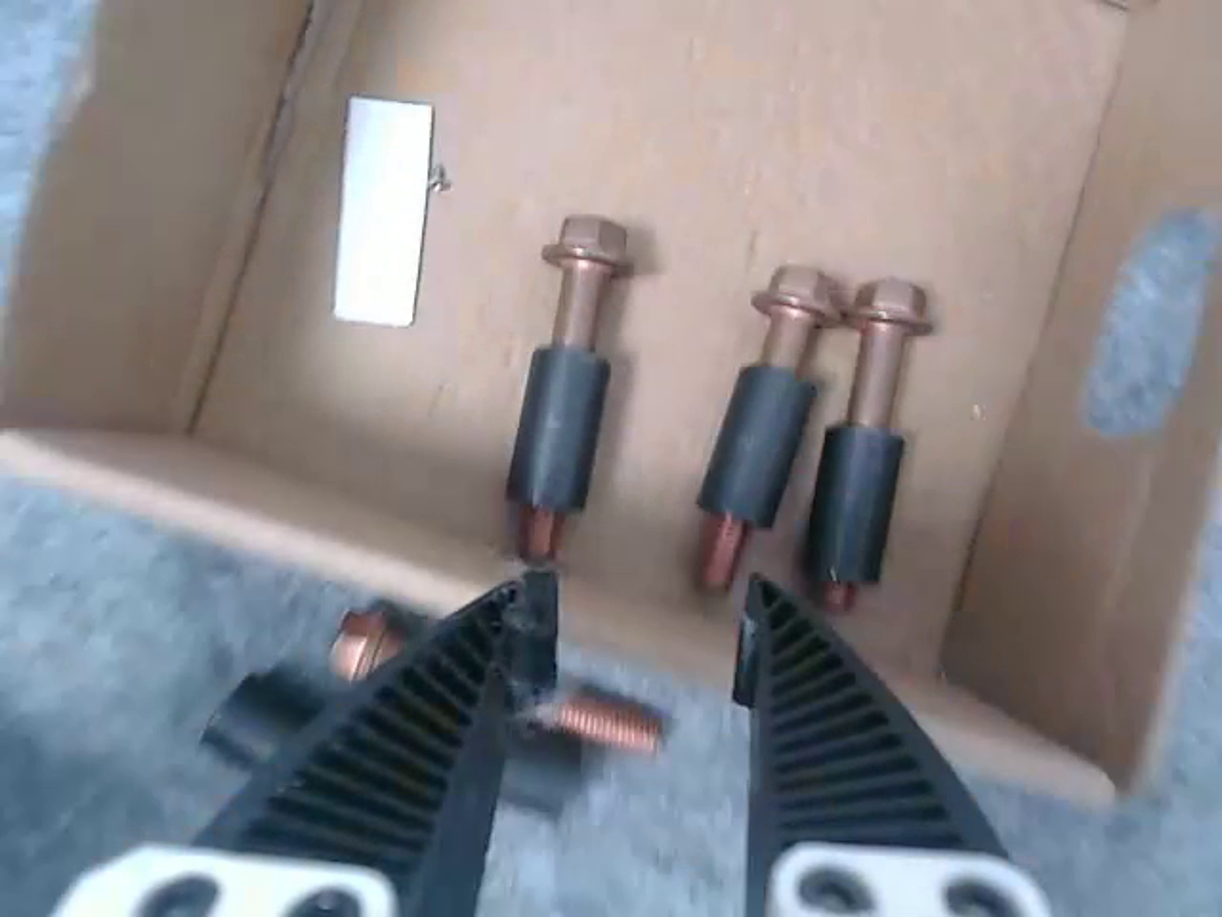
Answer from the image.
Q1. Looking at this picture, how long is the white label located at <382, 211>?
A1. The length of the white label located at <382, 211> is about 0.050 m.

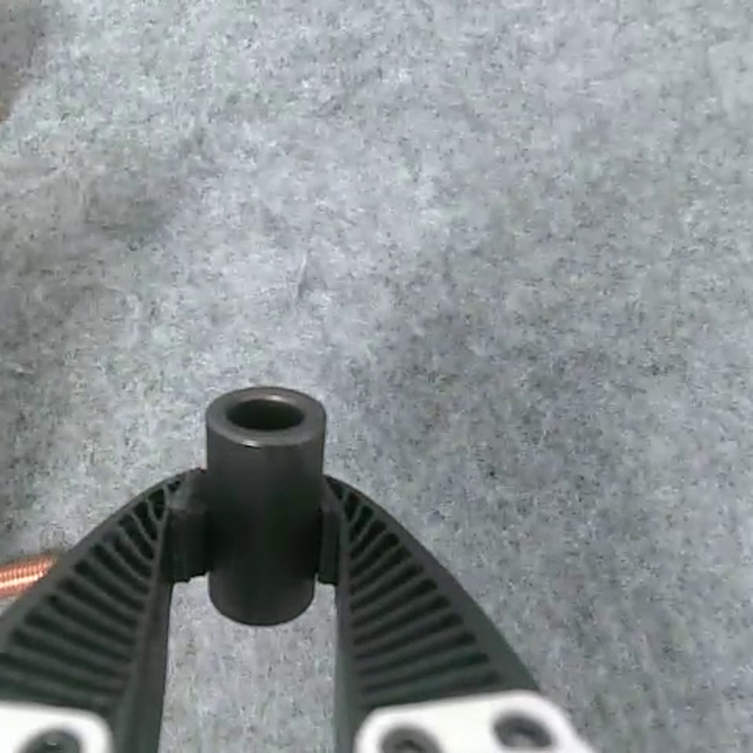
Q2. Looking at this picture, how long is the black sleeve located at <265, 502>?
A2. The length of the black sleeve located at <265, 502> is about 0.042 m.

